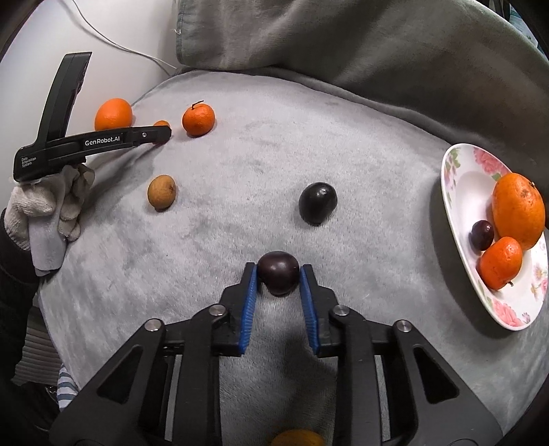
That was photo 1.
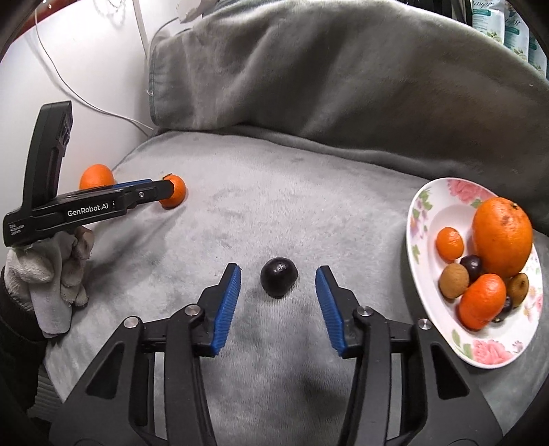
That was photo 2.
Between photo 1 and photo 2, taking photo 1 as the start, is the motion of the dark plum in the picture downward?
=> Yes
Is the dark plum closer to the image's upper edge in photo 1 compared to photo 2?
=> Yes
